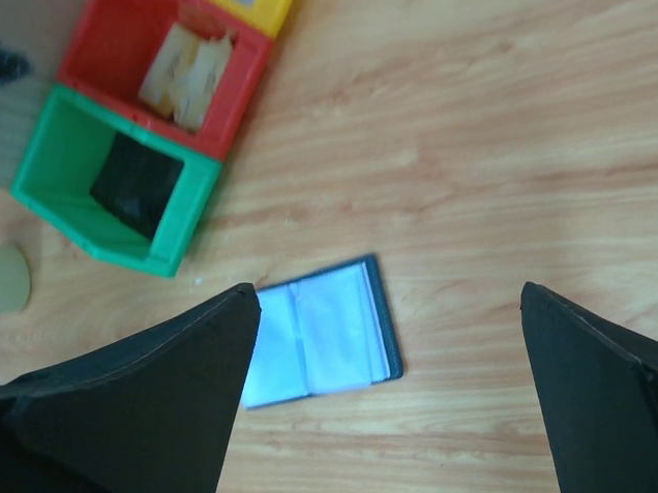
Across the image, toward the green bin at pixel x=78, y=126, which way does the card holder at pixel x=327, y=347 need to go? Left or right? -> Left
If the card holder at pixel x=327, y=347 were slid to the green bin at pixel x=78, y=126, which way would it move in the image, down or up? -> Up
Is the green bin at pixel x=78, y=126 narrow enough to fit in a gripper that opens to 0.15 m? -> Yes
